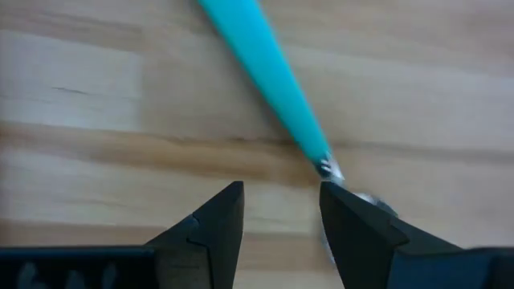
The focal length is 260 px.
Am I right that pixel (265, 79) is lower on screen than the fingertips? No.
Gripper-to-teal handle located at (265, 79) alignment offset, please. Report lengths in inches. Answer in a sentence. The offset is 0.3 inches left and 1.8 inches up.
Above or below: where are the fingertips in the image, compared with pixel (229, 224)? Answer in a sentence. In the image, the fingertips are above pixel (229, 224).
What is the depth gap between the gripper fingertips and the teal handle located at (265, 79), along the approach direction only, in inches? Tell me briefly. 0.4 inches from the fingertips.
